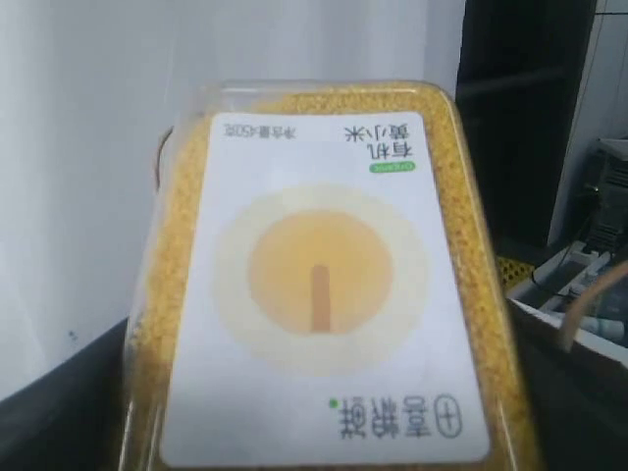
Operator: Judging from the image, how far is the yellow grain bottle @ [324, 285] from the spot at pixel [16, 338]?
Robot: approximately 0.45 m
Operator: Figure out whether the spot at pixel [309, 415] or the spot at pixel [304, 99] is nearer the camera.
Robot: the spot at pixel [309, 415]
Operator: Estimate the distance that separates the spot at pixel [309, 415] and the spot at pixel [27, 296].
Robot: approximately 0.43 m
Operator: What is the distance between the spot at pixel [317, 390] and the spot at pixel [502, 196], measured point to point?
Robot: approximately 3.07 m
